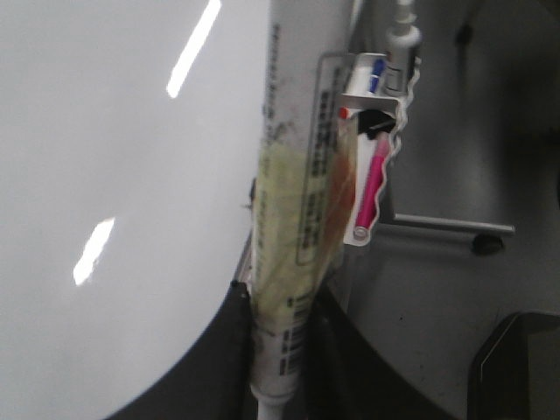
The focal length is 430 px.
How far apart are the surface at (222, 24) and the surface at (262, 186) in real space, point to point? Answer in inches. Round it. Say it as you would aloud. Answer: Ten inches.
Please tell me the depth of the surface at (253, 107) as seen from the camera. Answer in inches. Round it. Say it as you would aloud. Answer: Twelve inches.
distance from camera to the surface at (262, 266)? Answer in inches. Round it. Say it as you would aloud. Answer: Four inches.
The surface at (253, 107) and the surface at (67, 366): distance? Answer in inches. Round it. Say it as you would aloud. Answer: Eight inches.
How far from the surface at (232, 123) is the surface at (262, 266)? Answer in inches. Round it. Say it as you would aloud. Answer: Nine inches.
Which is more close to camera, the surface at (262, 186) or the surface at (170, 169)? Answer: The surface at (262, 186).
